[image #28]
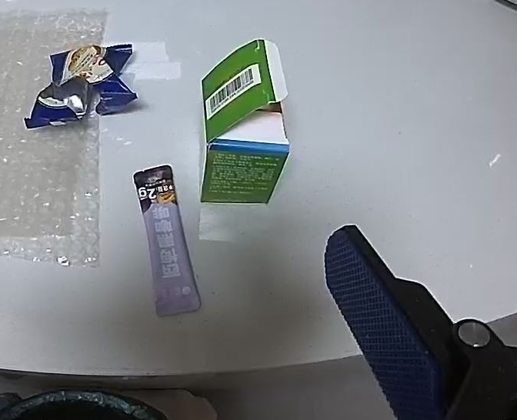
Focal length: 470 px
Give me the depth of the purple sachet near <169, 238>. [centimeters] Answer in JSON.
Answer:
{"answer_cm": 30.9}
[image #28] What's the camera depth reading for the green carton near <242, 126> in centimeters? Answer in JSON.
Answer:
{"answer_cm": 26.0}
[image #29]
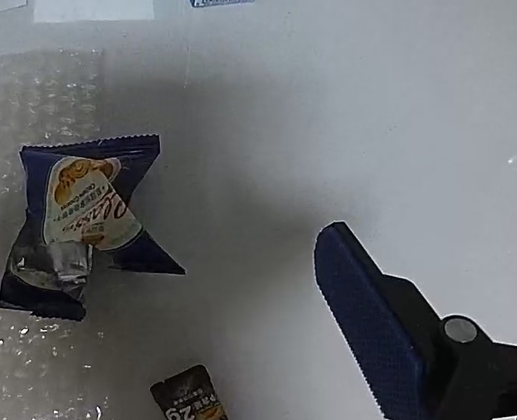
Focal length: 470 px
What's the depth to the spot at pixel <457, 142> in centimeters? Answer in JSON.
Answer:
{"answer_cm": 28.4}
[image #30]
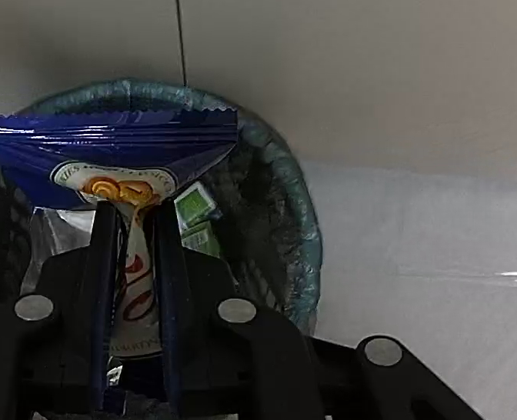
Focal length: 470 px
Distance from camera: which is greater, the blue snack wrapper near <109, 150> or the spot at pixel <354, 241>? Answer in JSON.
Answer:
{"answer": "spot at pixel <354, 241>"}
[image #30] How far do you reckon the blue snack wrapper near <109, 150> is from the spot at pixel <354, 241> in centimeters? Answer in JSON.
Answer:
{"answer_cm": 78.4}
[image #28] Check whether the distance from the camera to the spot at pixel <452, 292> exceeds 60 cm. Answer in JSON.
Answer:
{"answer": false}
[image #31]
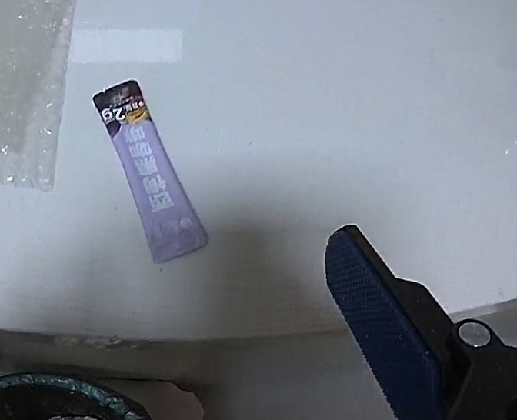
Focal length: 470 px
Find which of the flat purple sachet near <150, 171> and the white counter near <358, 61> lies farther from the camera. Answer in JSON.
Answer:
{"answer": "white counter"}
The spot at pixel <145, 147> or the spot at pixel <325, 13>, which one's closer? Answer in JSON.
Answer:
{"answer": "spot at pixel <145, 147>"}
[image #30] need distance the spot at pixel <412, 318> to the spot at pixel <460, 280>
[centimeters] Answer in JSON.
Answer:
{"answer_cm": 12.3}
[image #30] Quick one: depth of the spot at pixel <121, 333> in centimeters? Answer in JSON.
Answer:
{"answer_cm": 10.6}
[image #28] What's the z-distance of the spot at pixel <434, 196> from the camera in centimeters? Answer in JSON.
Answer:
{"answer_cm": 35.6}
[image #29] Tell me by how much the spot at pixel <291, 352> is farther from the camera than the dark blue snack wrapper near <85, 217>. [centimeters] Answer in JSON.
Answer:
{"answer_cm": 4.6}
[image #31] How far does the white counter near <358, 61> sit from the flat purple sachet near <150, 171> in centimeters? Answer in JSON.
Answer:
{"answer_cm": 15.5}
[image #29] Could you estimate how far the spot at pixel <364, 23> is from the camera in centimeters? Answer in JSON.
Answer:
{"answer_cm": 29.3}
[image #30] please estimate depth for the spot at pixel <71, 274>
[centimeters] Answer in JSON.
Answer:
{"answer_cm": 9.4}
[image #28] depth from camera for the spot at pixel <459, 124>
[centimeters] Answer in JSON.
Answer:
{"answer_cm": 39.1}
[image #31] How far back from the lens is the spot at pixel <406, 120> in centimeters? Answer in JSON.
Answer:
{"answer_cm": 28.1}
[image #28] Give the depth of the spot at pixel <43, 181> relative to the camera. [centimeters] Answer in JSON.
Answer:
{"answer_cm": 31.2}
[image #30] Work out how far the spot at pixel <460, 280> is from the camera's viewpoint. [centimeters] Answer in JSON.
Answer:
{"answer_cm": 89.7}
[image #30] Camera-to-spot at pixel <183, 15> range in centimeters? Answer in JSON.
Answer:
{"answer_cm": 25.3}
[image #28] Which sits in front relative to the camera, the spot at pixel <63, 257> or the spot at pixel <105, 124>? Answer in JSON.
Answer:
{"answer": "spot at pixel <63, 257>"}
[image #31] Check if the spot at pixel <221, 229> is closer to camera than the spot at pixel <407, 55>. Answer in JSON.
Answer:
{"answer": true}
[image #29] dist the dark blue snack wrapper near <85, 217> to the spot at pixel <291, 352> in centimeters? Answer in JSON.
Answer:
{"answer_cm": 11.9}
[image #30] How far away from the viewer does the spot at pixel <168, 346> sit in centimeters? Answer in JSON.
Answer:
{"answer_cm": 8.1}
